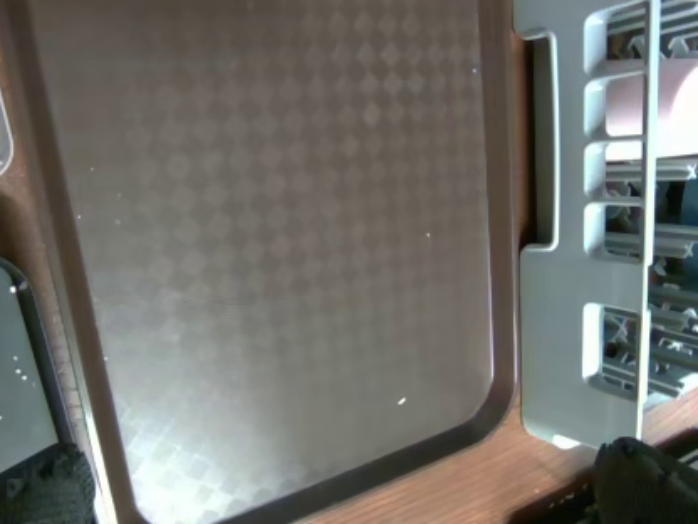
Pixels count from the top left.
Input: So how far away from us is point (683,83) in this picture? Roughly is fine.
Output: Roughly 336 mm.
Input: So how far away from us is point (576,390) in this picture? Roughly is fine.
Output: Roughly 404 mm.
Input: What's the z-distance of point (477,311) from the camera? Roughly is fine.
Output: Roughly 413 mm.
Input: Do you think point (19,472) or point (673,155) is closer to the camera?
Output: Point (19,472).
